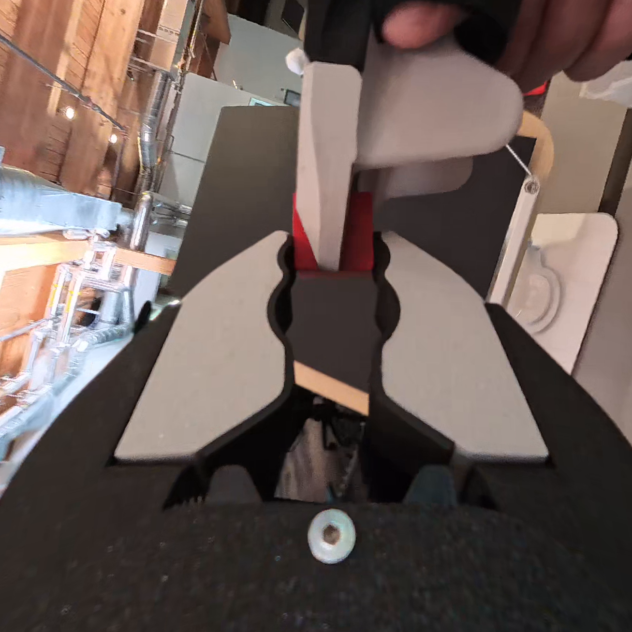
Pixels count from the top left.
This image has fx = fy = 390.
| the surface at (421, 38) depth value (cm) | 8.8 |
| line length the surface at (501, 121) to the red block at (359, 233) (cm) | 5.0 |
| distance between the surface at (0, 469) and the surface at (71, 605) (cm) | 585.2 |
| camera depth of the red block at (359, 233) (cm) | 12.0 |
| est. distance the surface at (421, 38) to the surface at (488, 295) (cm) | 30.8 |
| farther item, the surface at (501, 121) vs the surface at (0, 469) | surface at (0, 469) |
